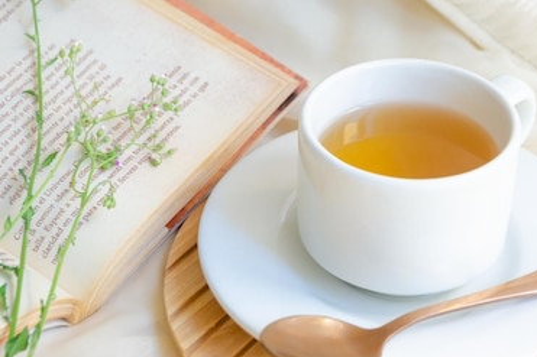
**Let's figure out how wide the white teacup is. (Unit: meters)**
0.089 m

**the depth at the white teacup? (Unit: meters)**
0.607 m

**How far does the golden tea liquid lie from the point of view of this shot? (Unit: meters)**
0.658 m

